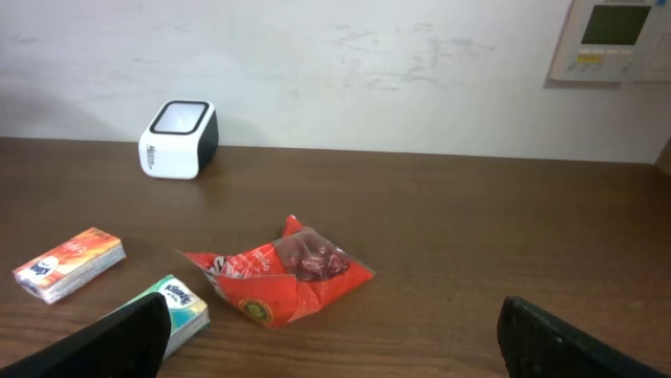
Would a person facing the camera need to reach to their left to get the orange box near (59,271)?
no
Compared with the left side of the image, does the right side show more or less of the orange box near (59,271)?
less
